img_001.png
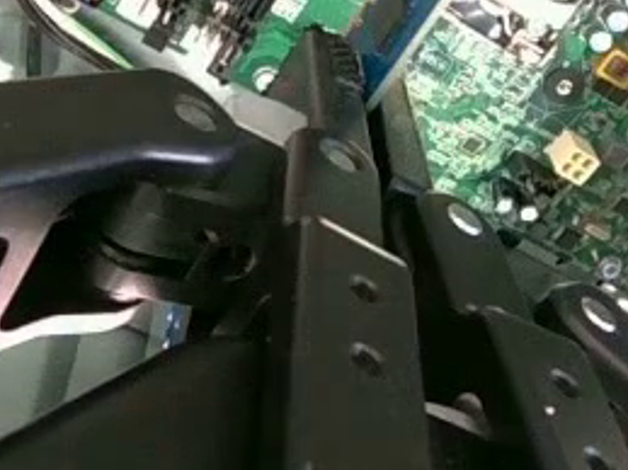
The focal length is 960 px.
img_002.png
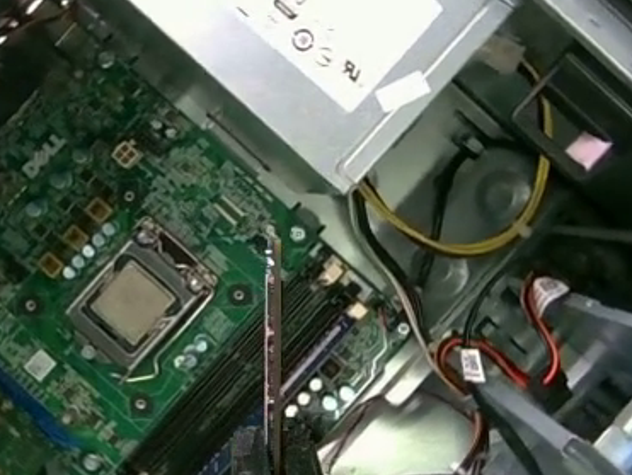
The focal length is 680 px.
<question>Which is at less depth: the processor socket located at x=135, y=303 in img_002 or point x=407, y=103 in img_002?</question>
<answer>point x=407, y=103 in img_002</answer>
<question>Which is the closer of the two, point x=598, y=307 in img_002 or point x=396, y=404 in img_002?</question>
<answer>point x=598, y=307 in img_002</answer>
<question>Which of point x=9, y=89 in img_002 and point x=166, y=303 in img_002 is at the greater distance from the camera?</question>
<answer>point x=166, y=303 in img_002</answer>
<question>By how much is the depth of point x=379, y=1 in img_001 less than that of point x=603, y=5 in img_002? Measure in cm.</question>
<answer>2.8 cm</answer>
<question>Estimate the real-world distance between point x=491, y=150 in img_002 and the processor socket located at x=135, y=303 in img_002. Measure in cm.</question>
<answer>~20.1 cm</answer>
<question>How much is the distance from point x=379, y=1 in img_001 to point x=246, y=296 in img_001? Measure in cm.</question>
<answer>~8.4 cm</answer>
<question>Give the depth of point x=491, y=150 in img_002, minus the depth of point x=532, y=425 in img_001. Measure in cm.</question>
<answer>27.4 cm</answer>
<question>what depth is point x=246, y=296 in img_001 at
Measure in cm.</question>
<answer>~10.8 cm</answer>
